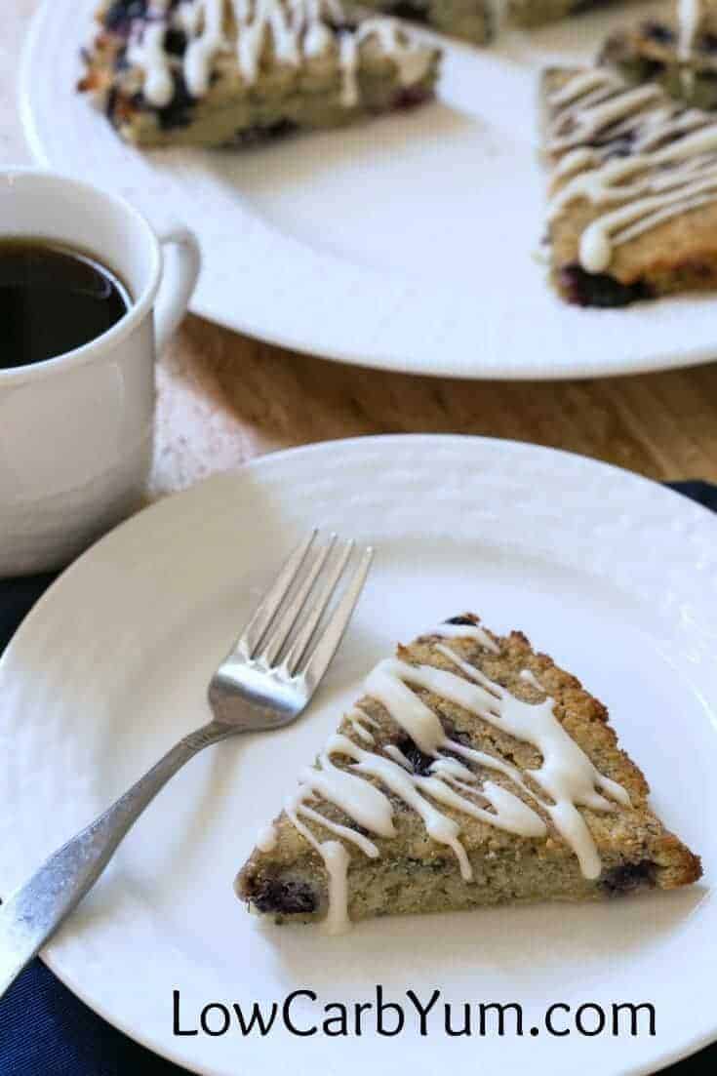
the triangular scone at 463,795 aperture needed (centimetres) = 8.9
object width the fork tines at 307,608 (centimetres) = 2.2
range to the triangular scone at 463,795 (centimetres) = 50.5
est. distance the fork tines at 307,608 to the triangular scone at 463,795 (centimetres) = 7.6
